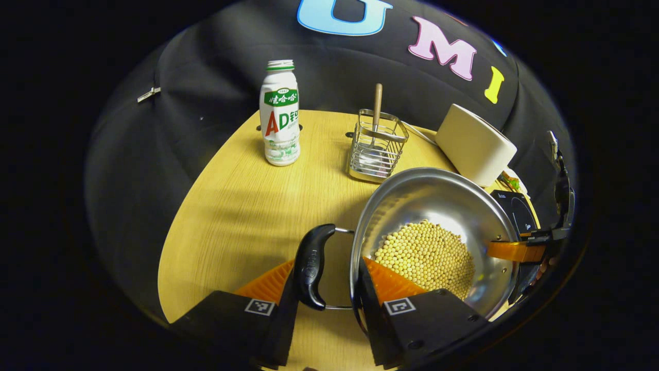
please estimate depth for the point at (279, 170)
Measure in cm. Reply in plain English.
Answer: Close to 26.9 centimeters.
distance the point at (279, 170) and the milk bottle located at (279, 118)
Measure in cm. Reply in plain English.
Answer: Roughly 10.1 centimeters.
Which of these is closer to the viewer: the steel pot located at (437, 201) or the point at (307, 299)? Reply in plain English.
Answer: It looks like the point at (307, 299) is nearer.
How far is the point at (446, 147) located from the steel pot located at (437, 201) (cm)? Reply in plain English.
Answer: About 27.6 centimeters apart.
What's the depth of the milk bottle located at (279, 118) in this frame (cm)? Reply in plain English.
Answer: Around 20.7 centimeters.
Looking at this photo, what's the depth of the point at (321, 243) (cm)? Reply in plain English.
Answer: About 12.2 centimeters.
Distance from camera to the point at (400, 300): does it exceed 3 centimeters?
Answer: Yes.
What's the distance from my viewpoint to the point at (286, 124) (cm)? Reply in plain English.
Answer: Somewhere near 22.1 centimeters.
